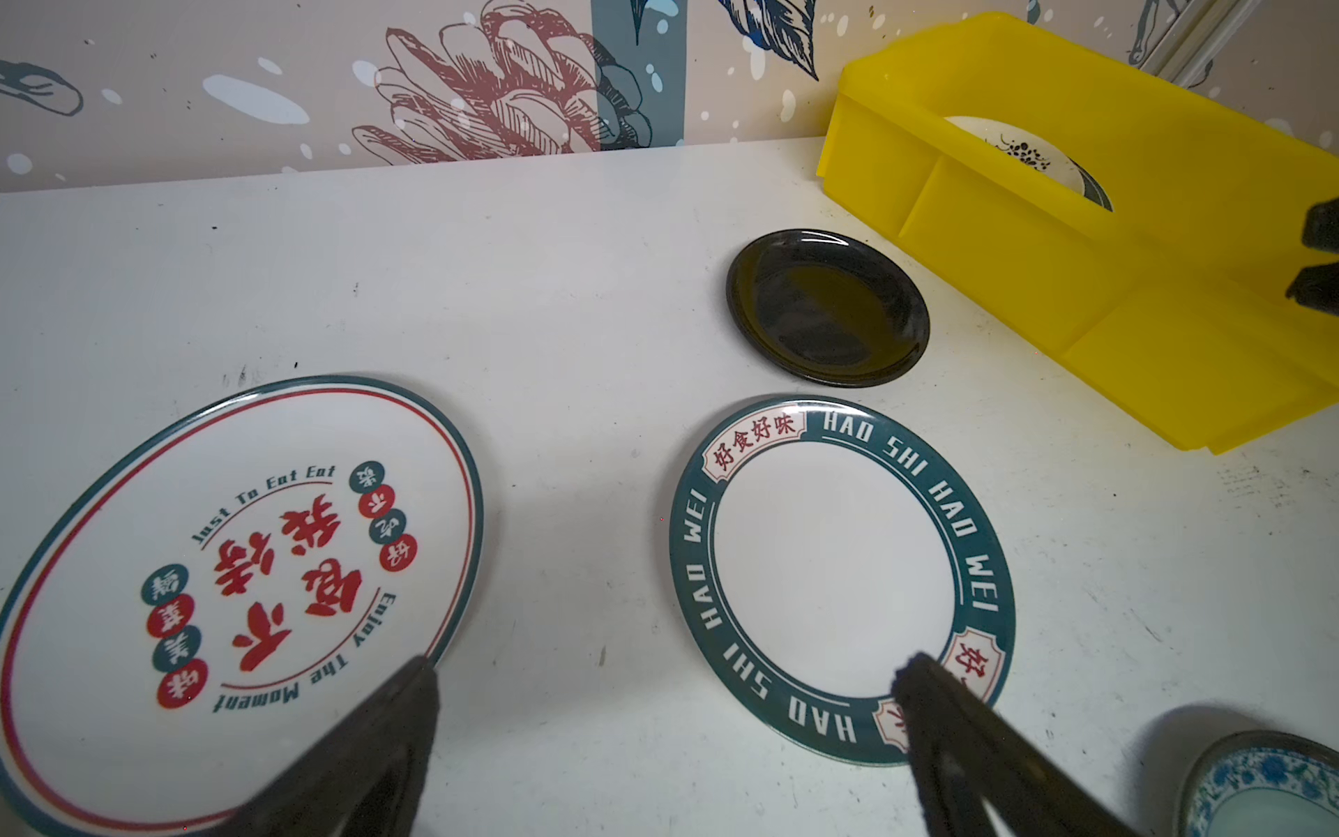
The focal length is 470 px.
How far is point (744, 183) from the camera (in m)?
0.449
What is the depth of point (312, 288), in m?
0.343
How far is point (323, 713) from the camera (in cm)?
20.5
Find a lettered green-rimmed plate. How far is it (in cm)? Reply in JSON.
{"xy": [839, 556], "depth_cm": 26.6}
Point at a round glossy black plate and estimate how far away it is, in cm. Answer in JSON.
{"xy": [825, 303], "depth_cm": 36.2}
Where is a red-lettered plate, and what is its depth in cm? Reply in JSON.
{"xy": [262, 562], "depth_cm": 23.7}
